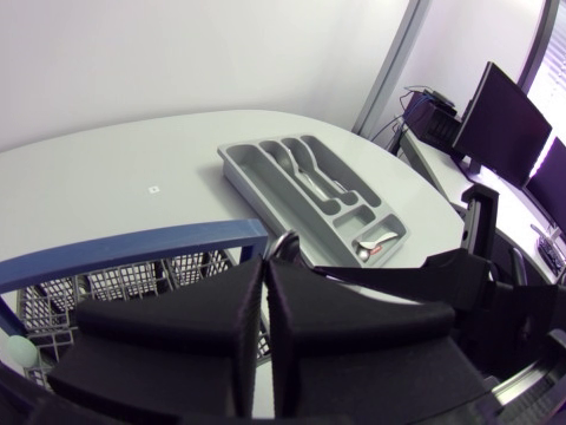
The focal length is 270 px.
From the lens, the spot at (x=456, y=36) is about 132.3 centimeters away.
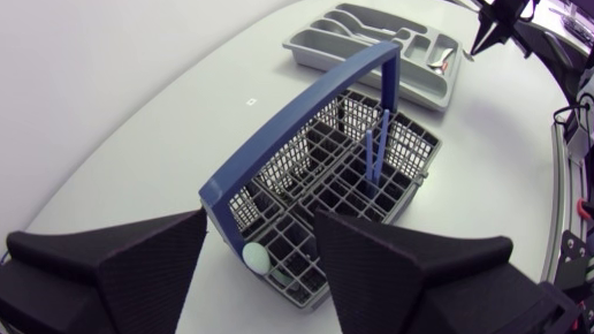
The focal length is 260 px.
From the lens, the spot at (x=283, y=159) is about 26.1 centimeters away.
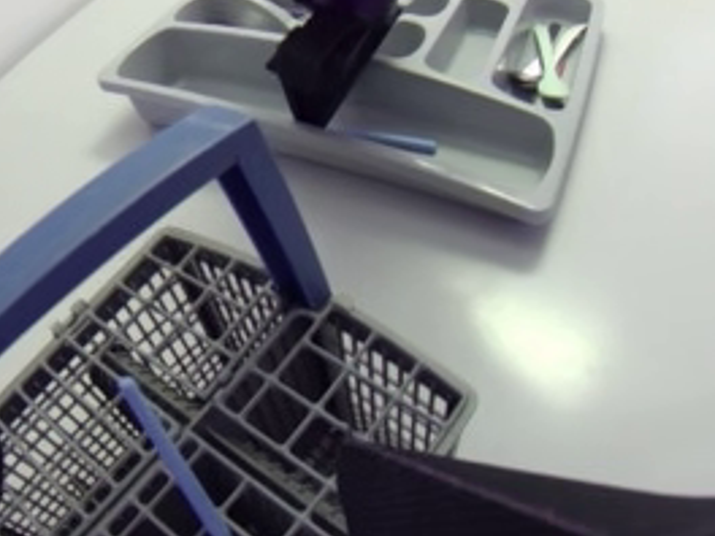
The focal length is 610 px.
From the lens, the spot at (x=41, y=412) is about 19.8 centimeters away.
